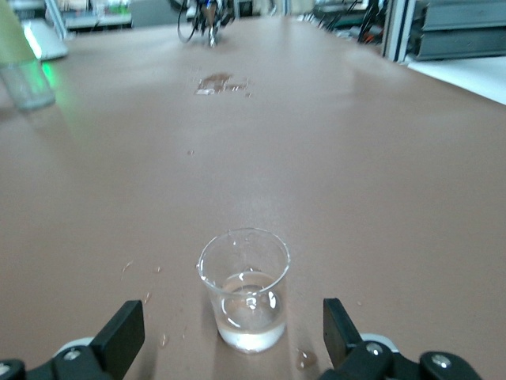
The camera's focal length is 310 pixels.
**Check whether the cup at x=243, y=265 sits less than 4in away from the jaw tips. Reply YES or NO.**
YES

